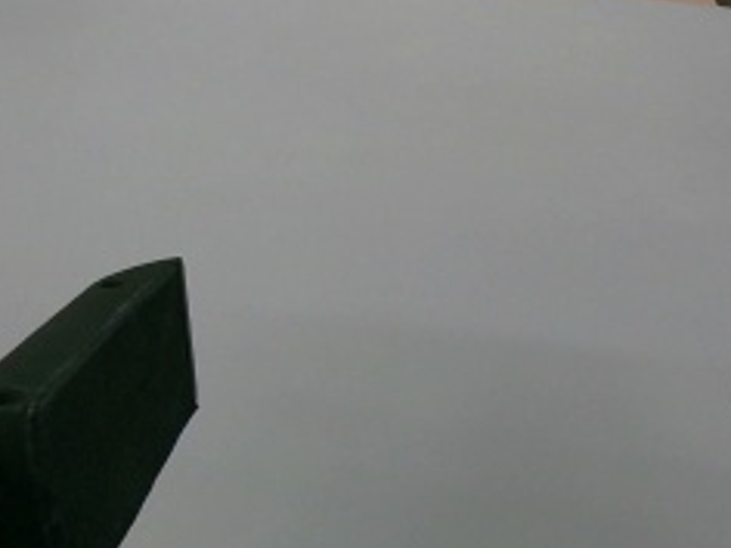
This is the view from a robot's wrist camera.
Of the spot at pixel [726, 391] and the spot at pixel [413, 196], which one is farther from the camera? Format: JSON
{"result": "spot at pixel [413, 196]"}

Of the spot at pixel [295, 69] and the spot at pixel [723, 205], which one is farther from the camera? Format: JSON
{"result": "spot at pixel [295, 69]"}

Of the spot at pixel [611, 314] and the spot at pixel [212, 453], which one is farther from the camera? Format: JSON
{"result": "spot at pixel [611, 314]"}

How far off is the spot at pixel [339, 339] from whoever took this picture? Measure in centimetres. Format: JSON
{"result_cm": 20.2}

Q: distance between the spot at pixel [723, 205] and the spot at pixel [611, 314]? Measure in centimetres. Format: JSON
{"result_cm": 8.1}

